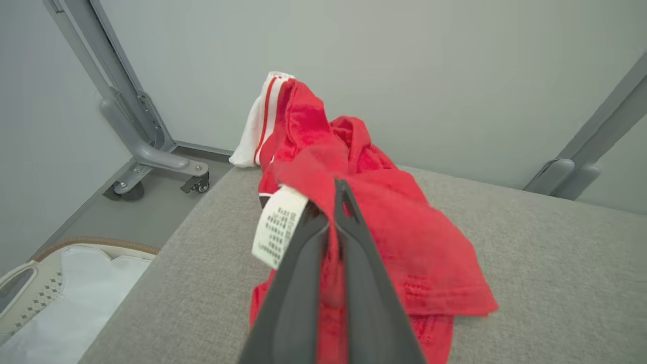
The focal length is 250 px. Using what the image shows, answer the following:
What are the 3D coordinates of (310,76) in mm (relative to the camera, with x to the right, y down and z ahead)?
(-27, -195, 490)

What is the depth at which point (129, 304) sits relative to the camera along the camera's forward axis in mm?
177

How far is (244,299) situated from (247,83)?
1.581ft

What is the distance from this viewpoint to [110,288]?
1.148 ft

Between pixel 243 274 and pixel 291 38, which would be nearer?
pixel 243 274

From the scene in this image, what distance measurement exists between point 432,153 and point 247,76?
0.434m

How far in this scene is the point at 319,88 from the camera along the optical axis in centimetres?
50.2

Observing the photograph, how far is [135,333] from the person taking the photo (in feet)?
0.527

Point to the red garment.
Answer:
(404, 222)

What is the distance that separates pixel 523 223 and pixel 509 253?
0.042m

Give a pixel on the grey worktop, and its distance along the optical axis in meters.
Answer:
(556, 253), 0.190 meters

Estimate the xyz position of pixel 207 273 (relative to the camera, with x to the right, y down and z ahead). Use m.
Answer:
(-0.089, 0.077, 0.187)

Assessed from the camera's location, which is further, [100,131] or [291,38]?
[100,131]

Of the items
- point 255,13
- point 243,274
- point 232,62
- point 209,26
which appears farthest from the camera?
point 232,62

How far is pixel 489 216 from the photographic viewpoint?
21.7cm

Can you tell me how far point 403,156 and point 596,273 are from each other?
403 mm

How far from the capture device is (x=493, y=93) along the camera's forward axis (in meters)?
0.413

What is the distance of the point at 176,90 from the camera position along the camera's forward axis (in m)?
0.611

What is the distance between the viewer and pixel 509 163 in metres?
0.499
